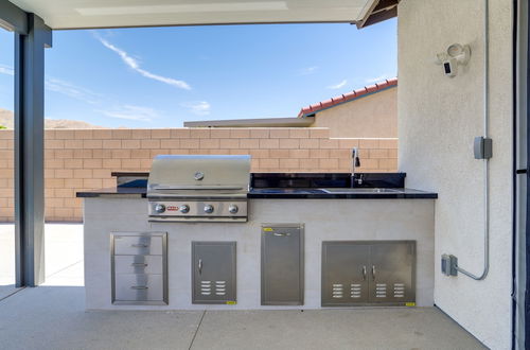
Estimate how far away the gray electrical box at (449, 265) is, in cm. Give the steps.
Endpoints: (449, 254), (449, 275)
Physical size ≈ 16.4 cm
Size in the image = 275 - 254 = 21 px
Focal length ≈ 290 px
Depth = focal length · physical size / size in the image = 290 · 16.4 / 21 = 226.5 cm
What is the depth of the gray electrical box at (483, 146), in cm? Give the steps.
Endpoints: (482, 136), (482, 159)
Physical size ≈ 14.5 cm
Size in the image = 159 - 136 = 23 px
Depth = focal length · physical size / size in the image = 290 · 14.5 / 23 = 182.8 cm
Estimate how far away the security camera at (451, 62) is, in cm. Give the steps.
Endpoints: (442, 67), (470, 47)
Physical size ≈ 24.8 cm
Size in the image = √((470 - 442)² + (67 - 47)²) = 34 px
Depth = focal length · physical size / size in the image = 290 · 24.8 / 34 = 211.5 cm
